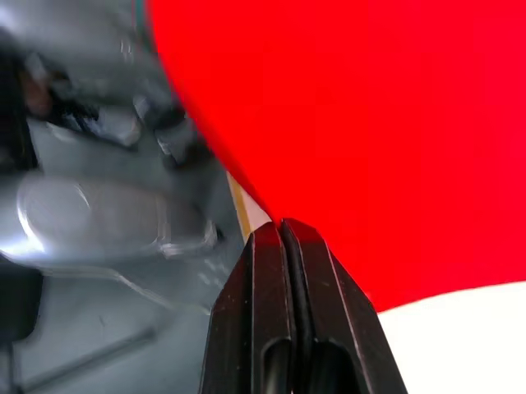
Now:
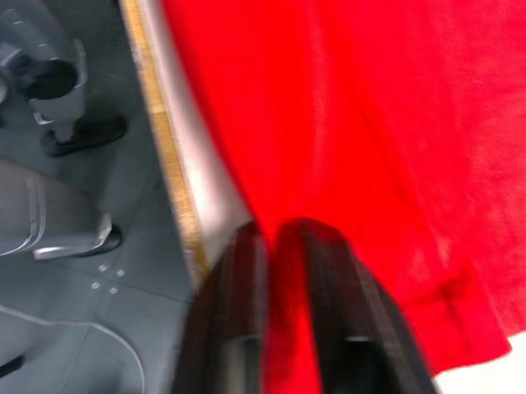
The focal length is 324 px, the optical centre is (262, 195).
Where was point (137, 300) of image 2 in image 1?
hidden
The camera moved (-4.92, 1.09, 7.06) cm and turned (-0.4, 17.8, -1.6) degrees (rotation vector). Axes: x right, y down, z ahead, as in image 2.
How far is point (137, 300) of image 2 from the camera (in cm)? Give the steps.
Match in image 1: hidden, so can't triangulate
Depth by eye ≈ 76.2 cm
